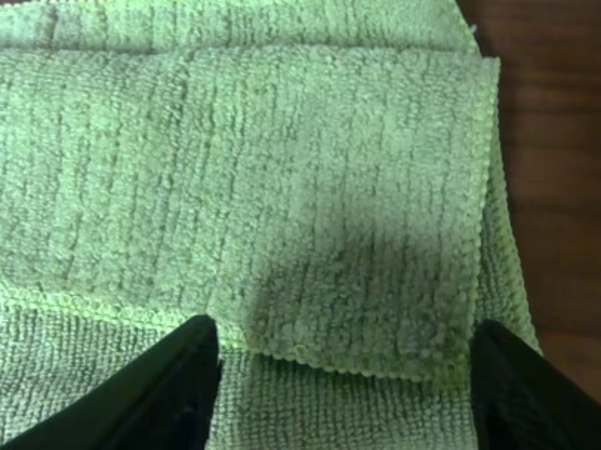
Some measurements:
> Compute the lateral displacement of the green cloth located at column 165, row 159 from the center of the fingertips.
4.3cm to the left.
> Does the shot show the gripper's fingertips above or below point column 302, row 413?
Above.
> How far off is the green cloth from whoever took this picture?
Approx. 11.5cm.
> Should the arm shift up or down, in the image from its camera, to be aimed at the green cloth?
Up.
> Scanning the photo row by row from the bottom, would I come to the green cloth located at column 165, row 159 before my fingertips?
No.
